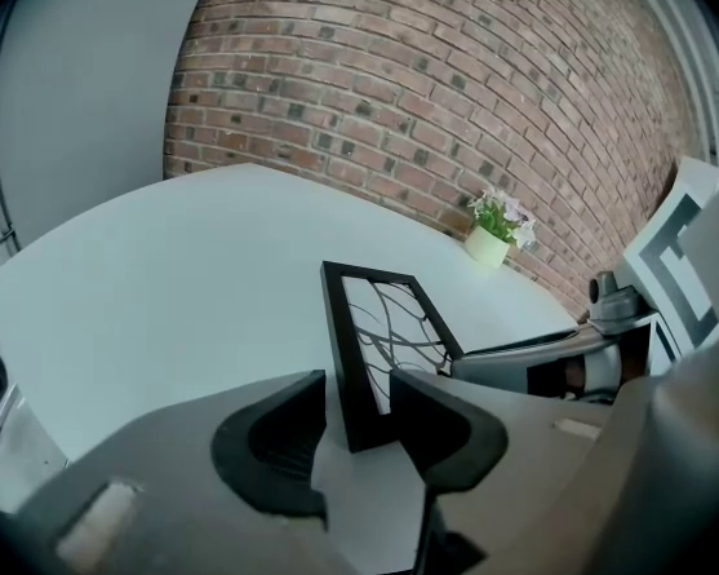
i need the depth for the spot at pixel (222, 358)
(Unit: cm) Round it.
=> 10 cm from the camera.
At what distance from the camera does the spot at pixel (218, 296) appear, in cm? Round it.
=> Depth: 12 cm.
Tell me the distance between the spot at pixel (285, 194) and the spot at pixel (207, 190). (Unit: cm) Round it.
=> About 14 cm apart.
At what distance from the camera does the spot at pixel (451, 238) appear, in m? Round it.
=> Roughly 0.55 m from the viewpoint.
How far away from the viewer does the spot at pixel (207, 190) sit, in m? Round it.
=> Its depth is about 0.24 m.
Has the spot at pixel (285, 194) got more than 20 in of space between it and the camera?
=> no
